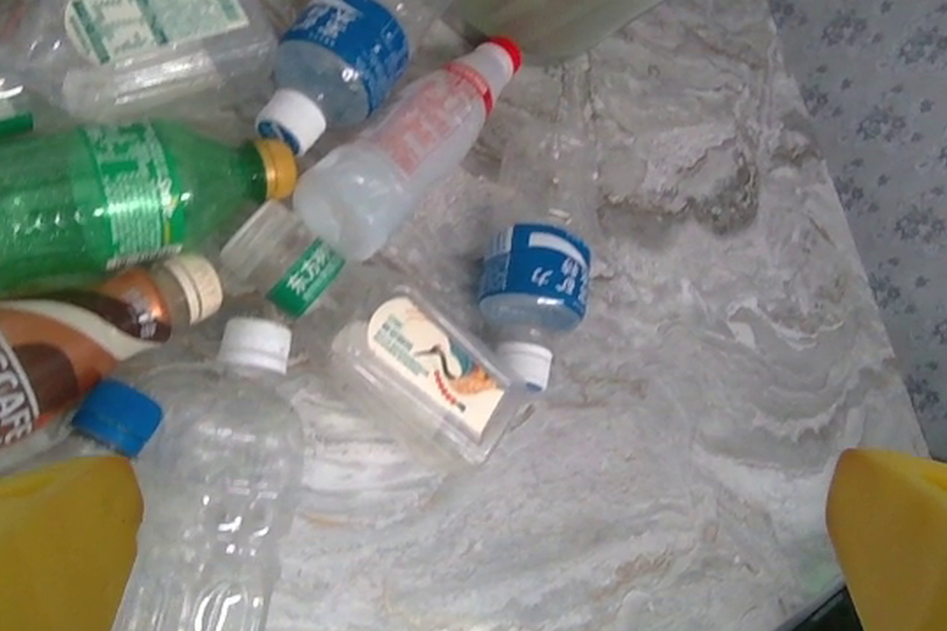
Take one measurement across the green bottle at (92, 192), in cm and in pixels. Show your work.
Real size: about 6.0 cm
Edges: (83, 127), (105, 271)
Size in pixels = sqrt((105 - 83)^2 + (271 - 127)^2) = 146 px
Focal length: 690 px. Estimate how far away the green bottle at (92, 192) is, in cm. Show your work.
Distance = focal length * real size / size in pixels = 690 * 6.0 / 146 = 28.4 cm
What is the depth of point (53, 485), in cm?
7.9
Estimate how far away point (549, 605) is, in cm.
39.7
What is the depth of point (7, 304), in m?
0.26
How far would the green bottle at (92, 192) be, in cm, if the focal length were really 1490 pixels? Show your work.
Distance = focal length * real size / size in pixels = 1490 * 6.0 / 146 = 61.2 cm
